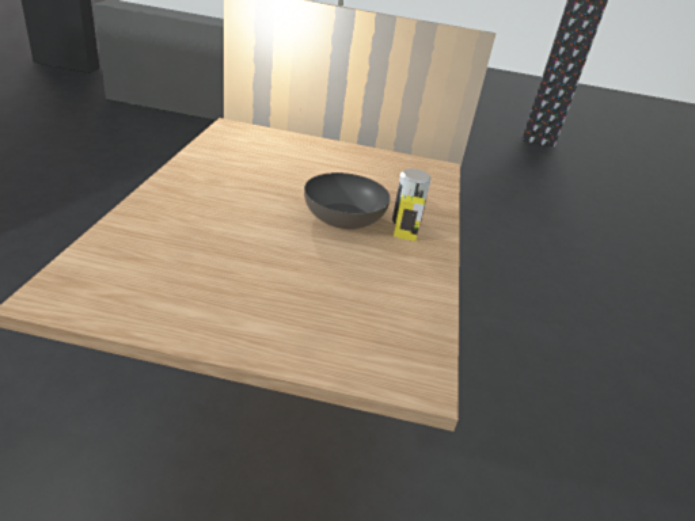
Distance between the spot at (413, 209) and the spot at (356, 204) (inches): 6.8 inches
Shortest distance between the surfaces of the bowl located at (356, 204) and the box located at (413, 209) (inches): 0.9 inches
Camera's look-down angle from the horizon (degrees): 34°
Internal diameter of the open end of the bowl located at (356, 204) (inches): 7.3 inches
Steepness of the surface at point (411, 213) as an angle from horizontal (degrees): 90°
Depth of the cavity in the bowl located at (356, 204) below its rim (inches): 2.4 inches
